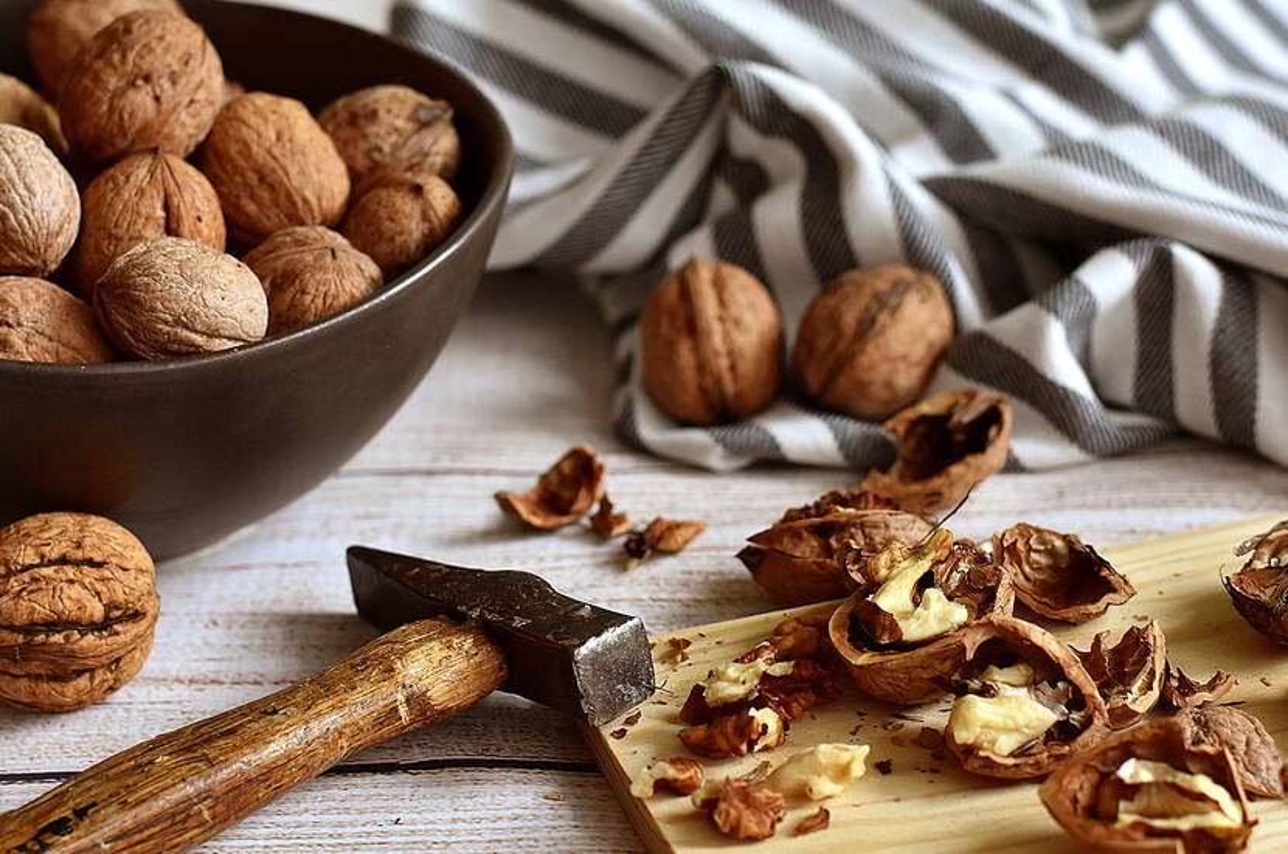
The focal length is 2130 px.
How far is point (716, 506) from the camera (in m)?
0.586
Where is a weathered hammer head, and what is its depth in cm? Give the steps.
Pixel: (520, 623)
Endpoints: (349, 558), (650, 685)
Size in the image = sqrt((650 - 349)^2 + (685 - 558)^2) = 327 px
Physical size ≈ 7.3 cm
Distance = focal length * physical size / size in the image = 2130 * 7.3 / 327 = 47.6 cm
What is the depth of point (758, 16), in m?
0.690
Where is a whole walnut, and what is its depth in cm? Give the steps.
Pixel: (179, 300)
Endpoints: (95, 295), (267, 305)
Size in the image = sqrt((267 - 95)^2 + (305 - 295)^2) = 172 px
Physical size ≈ 3.9 cm
Distance = focal length * physical size / size in the image = 2130 * 3.9 / 172 = 48.3 cm
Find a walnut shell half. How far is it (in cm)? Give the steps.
Pixel: (944, 449)
Endpoints: (886, 496), (1004, 401)
Size in the image = sqrt((1004 - 886)^2 + (496 - 401)^2) = 151 px
Physical size ≈ 4.2 cm
Distance = focal length * physical size / size in the image = 2130 * 4.2 / 151 = 59.2 cm
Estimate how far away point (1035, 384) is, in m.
0.604
